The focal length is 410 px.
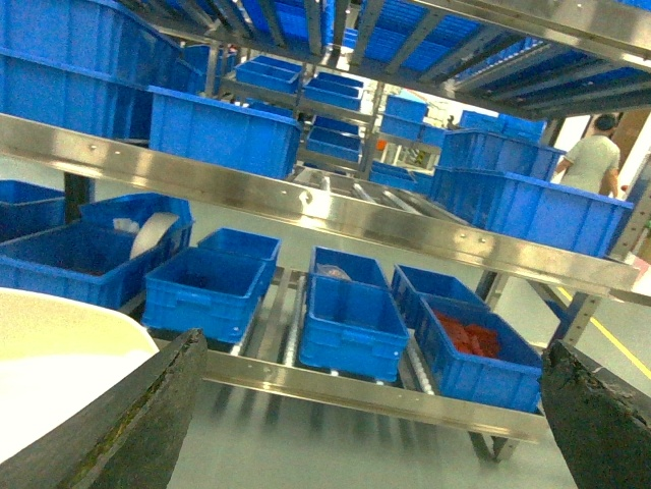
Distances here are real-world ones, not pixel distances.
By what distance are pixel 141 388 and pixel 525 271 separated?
1.186 meters

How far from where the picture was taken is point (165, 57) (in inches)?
50.25

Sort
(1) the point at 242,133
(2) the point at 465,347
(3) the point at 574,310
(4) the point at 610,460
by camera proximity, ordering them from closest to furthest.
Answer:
(4) the point at 610,460 < (1) the point at 242,133 < (3) the point at 574,310 < (2) the point at 465,347

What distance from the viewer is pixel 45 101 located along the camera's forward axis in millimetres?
1014

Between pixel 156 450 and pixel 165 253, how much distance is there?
1.758m

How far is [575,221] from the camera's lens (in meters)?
1.098

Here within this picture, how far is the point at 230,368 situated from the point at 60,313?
105.9 centimetres

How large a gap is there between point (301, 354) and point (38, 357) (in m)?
1.096

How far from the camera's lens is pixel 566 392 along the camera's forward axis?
0.088 metres

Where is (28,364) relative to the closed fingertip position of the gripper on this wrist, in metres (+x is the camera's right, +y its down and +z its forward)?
(-0.201, 0.047, 0.154)

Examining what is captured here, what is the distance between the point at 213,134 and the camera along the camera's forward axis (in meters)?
1.014

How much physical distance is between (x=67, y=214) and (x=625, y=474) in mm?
2141

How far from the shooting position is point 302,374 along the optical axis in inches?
50.08

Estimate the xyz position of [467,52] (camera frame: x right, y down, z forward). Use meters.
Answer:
(0.412, -0.614, 1.239)

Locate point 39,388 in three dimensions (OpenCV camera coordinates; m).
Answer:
(-0.178, 0.082, 0.245)

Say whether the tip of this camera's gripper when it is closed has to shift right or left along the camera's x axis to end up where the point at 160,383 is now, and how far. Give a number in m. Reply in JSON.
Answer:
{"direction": "left", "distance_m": 0.042}

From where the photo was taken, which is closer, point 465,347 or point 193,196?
point 193,196

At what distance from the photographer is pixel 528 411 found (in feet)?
4.446

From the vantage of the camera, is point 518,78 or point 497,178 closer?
point 497,178

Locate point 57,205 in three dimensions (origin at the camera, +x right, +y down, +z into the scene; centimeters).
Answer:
(-127.1, -22.1, 186.8)

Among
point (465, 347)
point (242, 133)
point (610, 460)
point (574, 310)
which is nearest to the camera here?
point (610, 460)

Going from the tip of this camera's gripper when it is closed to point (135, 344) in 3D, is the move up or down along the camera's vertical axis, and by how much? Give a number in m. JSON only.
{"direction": "down", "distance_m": 0.040}

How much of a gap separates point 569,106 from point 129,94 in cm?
154.3

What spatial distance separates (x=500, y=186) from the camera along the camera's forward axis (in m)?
1.080

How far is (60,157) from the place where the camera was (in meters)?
1.020

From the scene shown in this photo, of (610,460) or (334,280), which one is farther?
(334,280)

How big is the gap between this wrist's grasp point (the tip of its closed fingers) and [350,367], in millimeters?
1269
